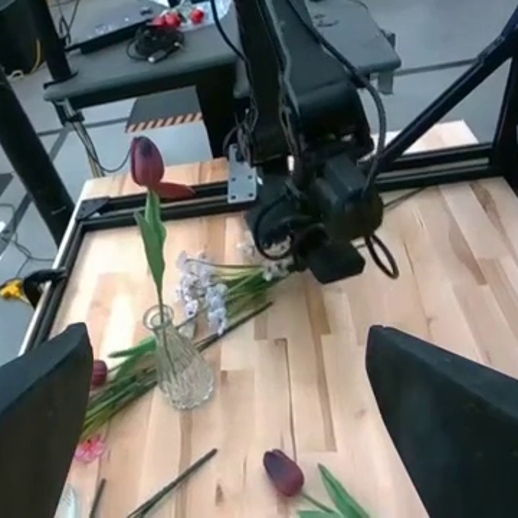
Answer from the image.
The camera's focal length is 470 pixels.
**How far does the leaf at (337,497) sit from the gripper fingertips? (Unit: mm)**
444

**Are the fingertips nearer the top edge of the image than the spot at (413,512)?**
yes

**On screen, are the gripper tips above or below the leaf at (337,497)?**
above

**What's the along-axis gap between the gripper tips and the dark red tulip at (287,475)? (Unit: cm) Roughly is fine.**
27

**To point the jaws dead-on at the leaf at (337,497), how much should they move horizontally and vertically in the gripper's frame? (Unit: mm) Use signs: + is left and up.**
-139, -328

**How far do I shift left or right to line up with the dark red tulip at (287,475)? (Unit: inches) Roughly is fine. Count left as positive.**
-3

